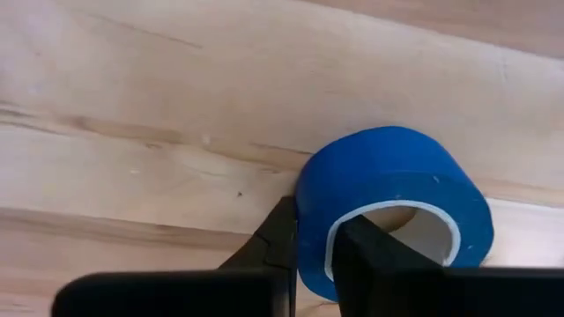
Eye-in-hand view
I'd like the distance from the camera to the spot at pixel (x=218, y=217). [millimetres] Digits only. 129
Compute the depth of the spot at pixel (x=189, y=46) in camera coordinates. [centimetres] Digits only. 8.8
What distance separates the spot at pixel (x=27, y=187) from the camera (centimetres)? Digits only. 11.5
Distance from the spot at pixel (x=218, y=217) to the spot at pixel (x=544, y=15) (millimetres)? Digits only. 137
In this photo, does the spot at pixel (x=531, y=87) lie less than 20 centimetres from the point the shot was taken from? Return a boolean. True
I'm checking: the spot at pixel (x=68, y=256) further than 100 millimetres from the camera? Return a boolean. True
